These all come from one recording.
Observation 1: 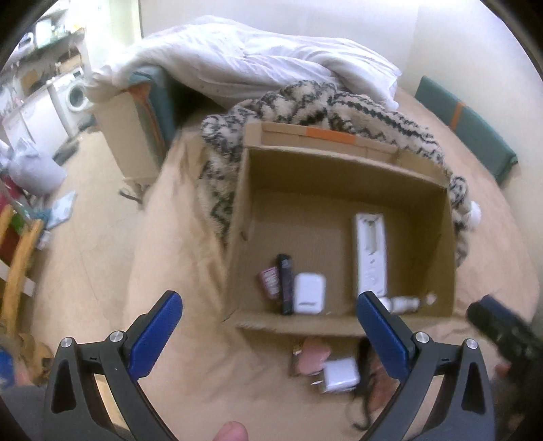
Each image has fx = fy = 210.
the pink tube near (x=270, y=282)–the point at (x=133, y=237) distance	844 millimetres
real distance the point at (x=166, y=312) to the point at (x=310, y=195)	268 millimetres
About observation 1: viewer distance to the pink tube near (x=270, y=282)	269 millimetres
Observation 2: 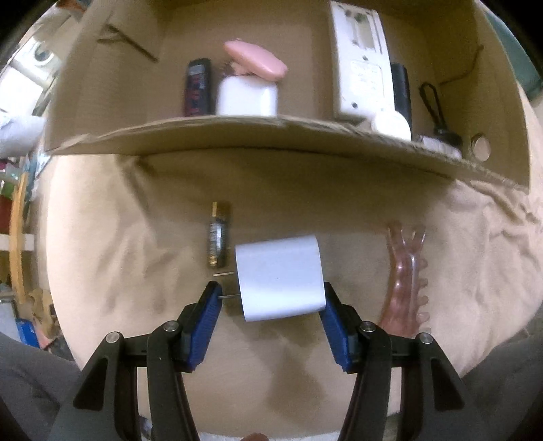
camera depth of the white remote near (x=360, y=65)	106 millimetres
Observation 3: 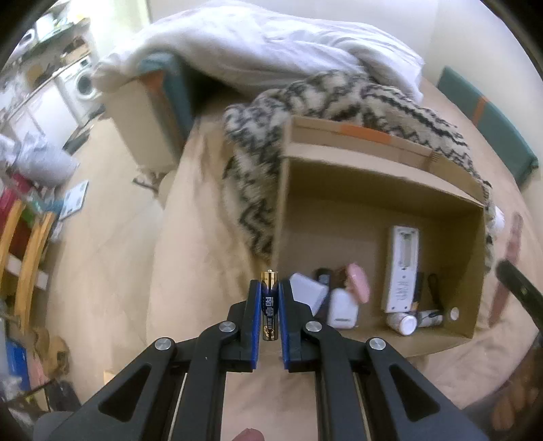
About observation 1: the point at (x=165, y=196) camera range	361 millimetres
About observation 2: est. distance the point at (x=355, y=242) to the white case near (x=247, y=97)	123 millimetres
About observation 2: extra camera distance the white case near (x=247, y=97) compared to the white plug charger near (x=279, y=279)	23 millimetres
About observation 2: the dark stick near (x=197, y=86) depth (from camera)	120 millimetres
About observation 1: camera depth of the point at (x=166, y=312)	88 millimetres
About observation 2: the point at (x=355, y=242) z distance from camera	133 millimetres
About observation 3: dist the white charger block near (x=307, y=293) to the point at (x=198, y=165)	308 millimetres
